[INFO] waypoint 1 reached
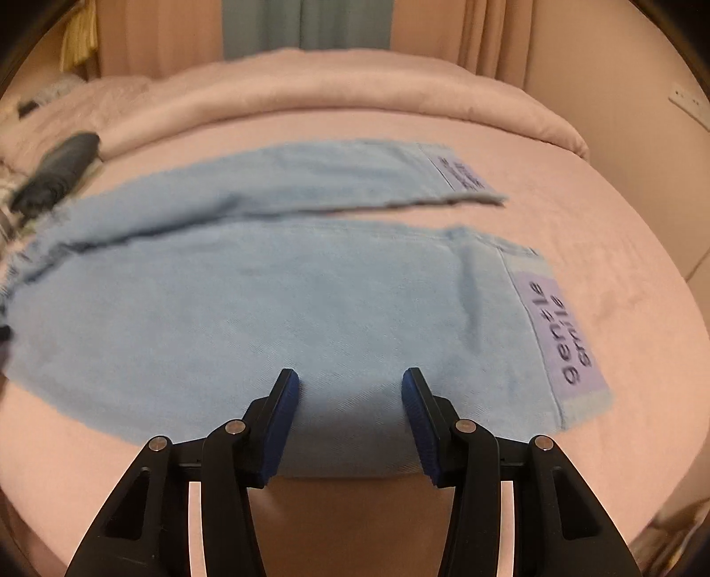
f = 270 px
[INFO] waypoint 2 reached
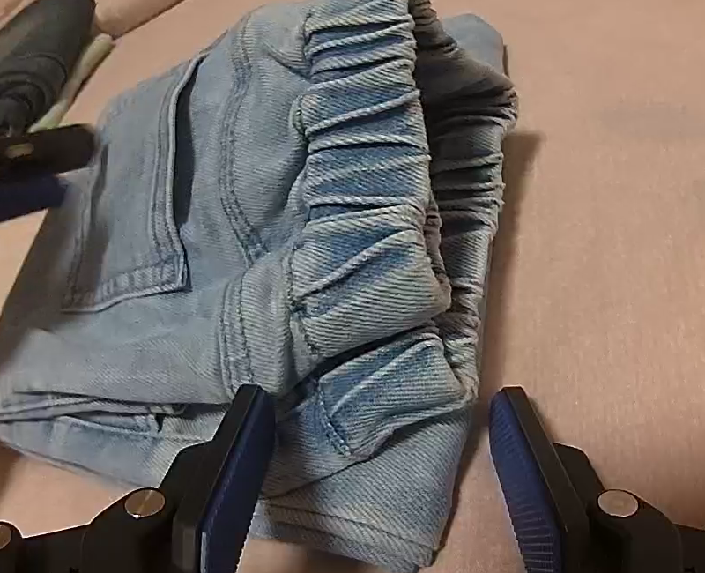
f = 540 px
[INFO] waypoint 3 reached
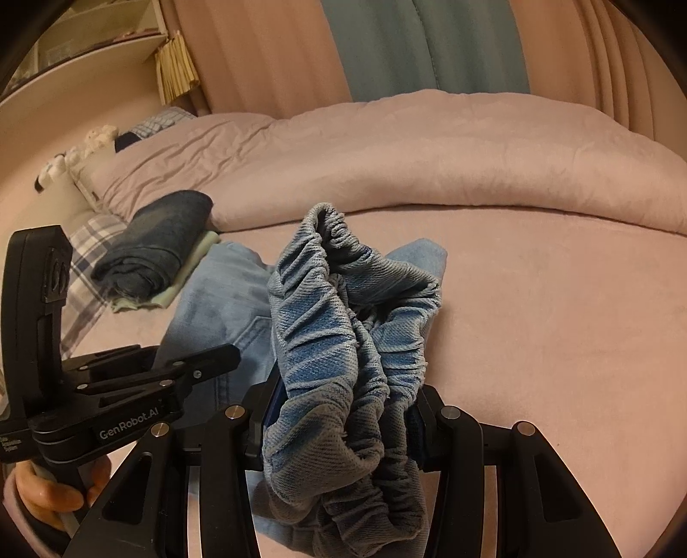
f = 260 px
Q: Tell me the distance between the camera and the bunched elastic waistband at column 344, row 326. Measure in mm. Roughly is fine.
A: 83
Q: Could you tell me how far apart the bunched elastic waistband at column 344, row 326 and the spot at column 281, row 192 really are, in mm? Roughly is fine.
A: 379
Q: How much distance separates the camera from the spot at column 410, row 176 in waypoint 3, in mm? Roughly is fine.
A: 322
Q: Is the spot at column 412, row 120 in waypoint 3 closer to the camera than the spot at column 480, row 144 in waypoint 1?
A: no
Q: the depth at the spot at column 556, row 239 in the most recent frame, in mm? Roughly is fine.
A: 224
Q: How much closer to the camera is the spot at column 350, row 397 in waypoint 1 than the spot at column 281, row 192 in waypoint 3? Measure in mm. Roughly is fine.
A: 301
